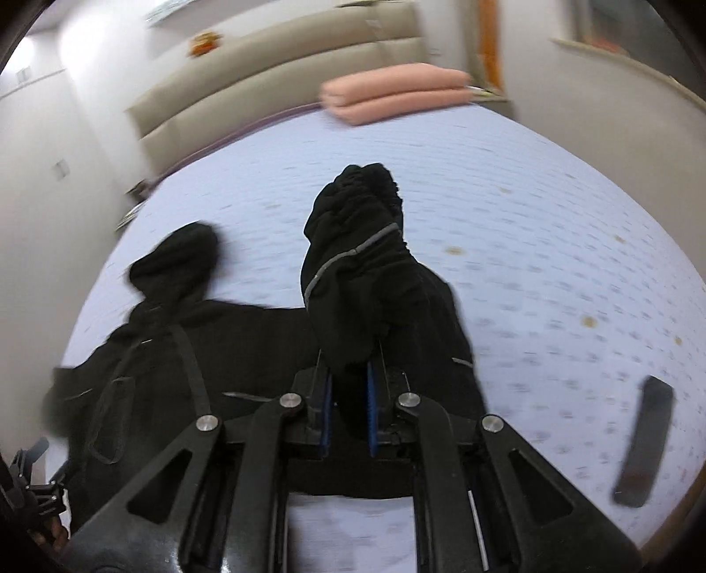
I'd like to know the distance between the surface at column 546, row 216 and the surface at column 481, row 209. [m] 0.143 m
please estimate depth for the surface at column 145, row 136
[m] 1.226 m
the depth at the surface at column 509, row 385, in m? 0.262 m
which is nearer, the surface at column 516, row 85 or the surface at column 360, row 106 The surface at column 360, row 106
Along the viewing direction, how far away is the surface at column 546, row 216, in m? 0.443 m
